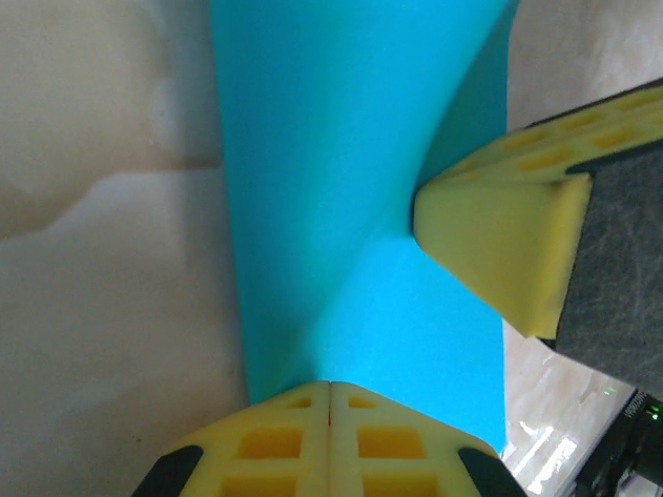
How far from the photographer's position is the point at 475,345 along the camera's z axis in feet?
0.451

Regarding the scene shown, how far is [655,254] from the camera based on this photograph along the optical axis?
0.069 metres

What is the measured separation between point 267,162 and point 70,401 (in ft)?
0.162

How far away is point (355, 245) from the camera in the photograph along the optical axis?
3.58 inches

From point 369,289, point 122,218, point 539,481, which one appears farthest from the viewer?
point 539,481

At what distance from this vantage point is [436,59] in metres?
0.093

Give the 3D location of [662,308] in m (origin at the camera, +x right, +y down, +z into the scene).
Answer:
(0.058, 0.011, 0.072)

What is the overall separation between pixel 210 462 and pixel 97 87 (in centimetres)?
5.5

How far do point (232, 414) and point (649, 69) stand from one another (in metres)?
0.218

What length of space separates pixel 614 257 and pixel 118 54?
84mm

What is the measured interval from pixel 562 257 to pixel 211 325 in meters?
0.064

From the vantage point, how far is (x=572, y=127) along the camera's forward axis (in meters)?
0.096

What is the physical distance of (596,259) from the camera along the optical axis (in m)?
0.072

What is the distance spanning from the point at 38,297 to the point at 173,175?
0.025 m

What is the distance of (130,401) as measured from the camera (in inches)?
2.70

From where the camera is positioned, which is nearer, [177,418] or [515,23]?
[177,418]

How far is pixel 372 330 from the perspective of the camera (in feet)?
0.333

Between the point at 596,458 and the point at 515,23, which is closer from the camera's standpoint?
the point at 515,23

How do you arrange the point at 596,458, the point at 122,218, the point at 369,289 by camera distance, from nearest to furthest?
the point at 122,218 → the point at 369,289 → the point at 596,458

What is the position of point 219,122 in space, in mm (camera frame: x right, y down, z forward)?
(-18, -20, 66)

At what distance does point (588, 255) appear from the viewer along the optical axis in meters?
0.072

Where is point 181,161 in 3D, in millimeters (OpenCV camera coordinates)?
(-23, -14, 64)

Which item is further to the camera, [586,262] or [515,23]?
[515,23]
